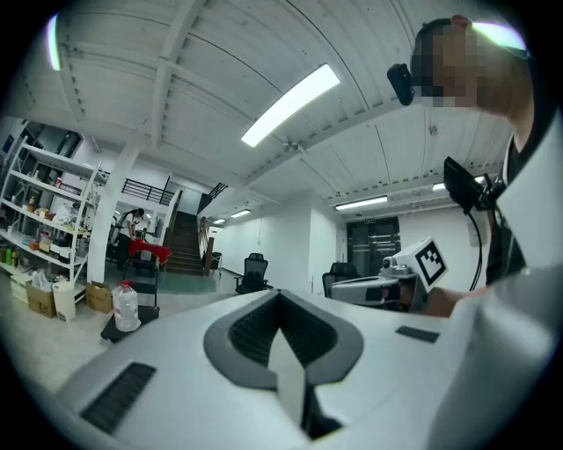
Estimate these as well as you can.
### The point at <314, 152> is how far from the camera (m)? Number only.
2.032

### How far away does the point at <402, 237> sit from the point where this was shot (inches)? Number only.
133.5

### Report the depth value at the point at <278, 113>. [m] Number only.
1.061

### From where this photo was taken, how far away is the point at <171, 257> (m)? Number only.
3.626

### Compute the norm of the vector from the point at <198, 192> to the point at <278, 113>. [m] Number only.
9.522

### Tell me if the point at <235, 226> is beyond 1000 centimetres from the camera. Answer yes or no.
no

